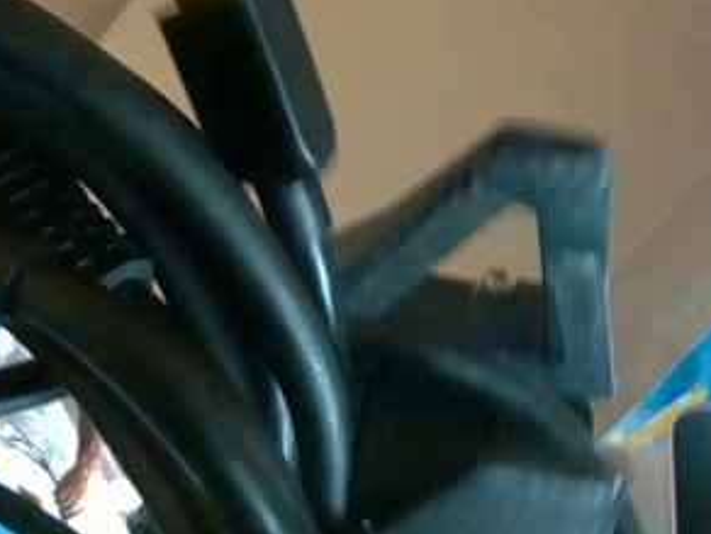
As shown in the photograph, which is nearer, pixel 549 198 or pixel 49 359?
pixel 49 359

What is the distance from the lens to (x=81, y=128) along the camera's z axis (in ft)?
0.25

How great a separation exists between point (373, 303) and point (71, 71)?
3.26 inches

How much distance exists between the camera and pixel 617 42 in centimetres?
91.2

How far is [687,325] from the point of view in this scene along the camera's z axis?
101.5 cm

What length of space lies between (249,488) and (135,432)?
1.4 cm

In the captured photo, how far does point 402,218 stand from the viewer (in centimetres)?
13.4

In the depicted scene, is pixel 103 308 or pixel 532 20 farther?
pixel 532 20

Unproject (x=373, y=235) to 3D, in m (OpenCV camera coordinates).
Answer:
(0.003, -0.005, 0.139)

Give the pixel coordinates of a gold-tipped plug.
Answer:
(242, 15)

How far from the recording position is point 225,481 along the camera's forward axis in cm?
7.2

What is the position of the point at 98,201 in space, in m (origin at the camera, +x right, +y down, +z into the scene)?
(-0.027, -0.007, 0.081)

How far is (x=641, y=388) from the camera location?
1031mm

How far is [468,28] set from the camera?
897 millimetres

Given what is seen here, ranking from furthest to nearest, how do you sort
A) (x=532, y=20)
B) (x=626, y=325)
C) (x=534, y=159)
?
(x=626, y=325)
(x=532, y=20)
(x=534, y=159)

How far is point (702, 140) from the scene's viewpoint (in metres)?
0.95

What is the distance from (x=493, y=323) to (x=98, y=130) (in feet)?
0.33

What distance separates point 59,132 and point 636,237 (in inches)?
38.20
